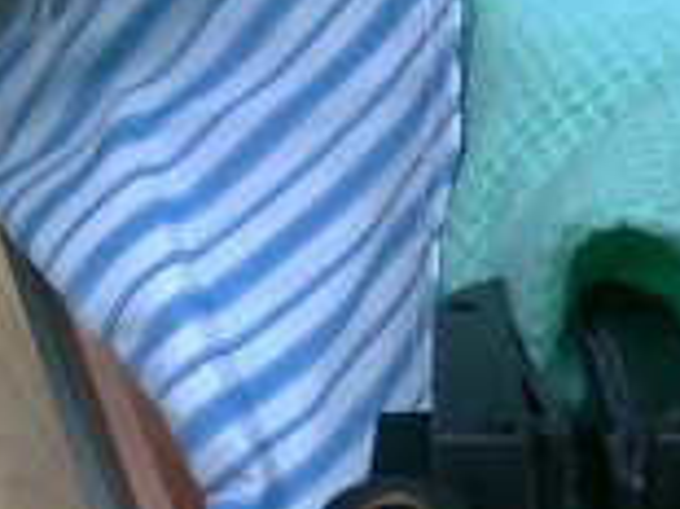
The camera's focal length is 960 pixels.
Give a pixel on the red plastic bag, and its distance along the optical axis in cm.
red plastic bag not visible
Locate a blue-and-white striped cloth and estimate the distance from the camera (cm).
(247, 138), 13.1 centimetres
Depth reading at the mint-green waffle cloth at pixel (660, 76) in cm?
8.8
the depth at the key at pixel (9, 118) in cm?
not in frame
